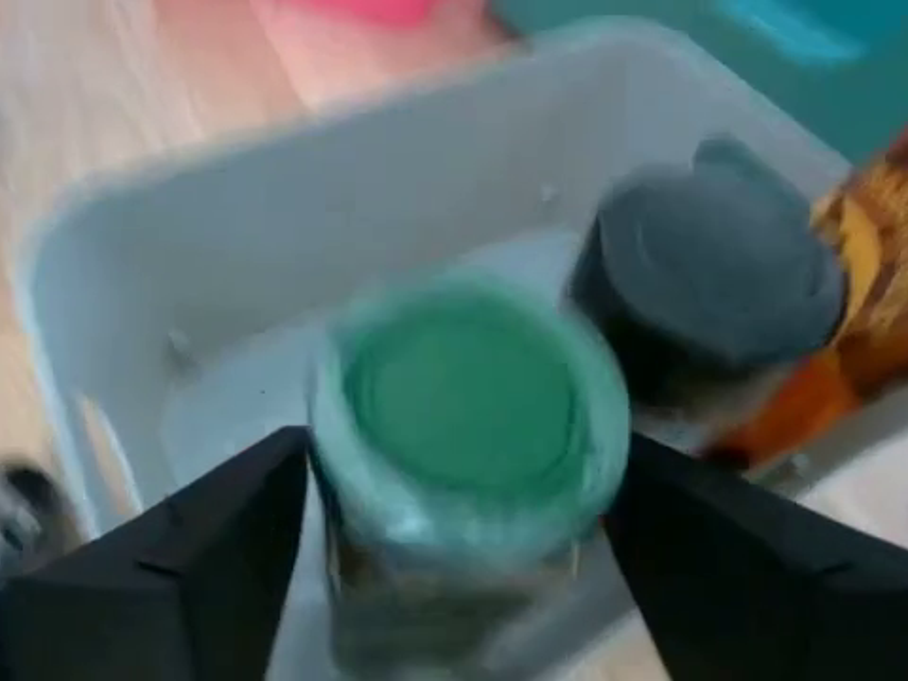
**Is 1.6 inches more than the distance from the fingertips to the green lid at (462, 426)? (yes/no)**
yes

